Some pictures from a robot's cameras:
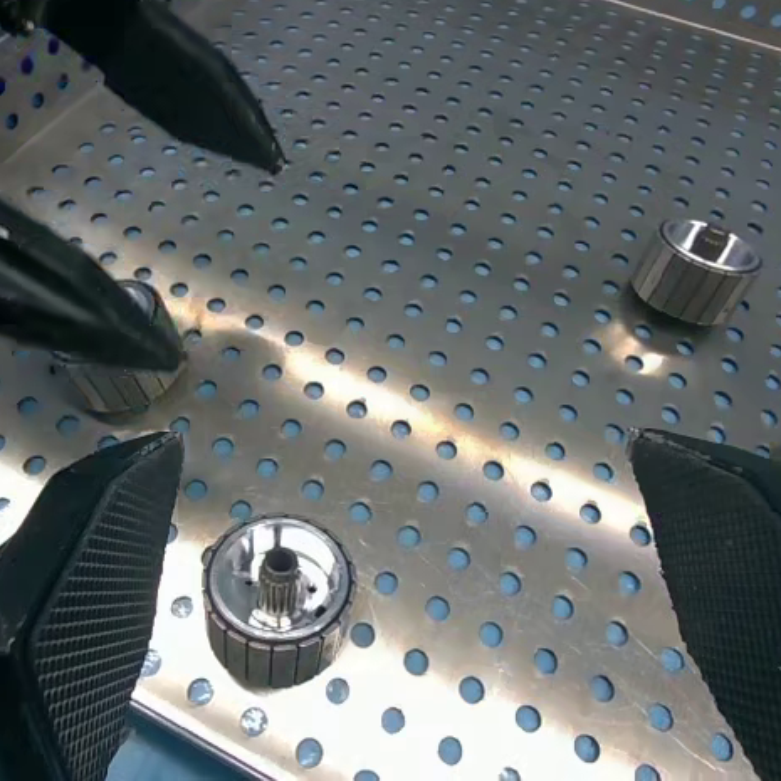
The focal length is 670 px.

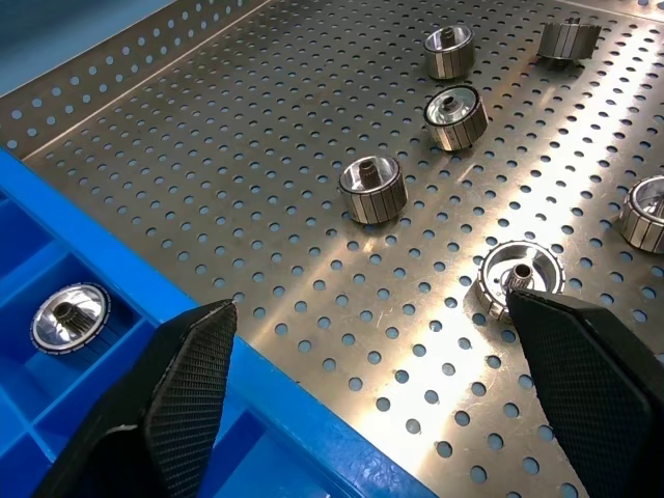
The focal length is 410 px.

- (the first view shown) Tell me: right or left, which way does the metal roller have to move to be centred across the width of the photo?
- left
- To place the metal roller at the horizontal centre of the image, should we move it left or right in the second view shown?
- left
